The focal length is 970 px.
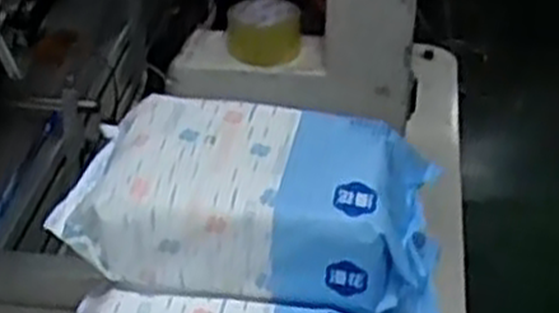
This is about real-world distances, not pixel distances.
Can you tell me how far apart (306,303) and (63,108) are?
0.408 meters

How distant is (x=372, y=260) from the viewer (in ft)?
1.501

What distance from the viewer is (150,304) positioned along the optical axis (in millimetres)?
483

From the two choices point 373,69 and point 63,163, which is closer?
point 63,163

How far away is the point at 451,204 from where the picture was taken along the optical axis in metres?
1.866

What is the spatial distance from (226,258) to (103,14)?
1.921 feet

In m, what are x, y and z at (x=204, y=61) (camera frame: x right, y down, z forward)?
(-0.086, -0.108, 1.116)

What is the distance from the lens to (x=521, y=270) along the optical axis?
2031mm

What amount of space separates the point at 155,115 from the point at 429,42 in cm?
211.9

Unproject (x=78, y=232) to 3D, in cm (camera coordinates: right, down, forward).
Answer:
(-10.1, 3.8, 48.3)

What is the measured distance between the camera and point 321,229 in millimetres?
457

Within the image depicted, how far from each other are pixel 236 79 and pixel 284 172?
644mm

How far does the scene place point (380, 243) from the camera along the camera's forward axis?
0.453 m

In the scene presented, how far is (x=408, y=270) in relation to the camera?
1.512 feet

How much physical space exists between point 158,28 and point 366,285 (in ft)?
2.497

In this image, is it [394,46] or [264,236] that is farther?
[394,46]

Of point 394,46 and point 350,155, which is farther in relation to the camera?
point 394,46

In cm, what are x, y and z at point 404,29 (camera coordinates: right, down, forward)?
(13.9, -14.1, 109.1)

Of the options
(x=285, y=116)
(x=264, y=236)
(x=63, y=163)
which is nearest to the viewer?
(x=264, y=236)

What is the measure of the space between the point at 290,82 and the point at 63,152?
33.4cm

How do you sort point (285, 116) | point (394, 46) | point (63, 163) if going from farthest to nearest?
point (394, 46) > point (63, 163) > point (285, 116)

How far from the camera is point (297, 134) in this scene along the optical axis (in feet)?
1.622

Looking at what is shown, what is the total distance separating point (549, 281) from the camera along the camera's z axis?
2.037m
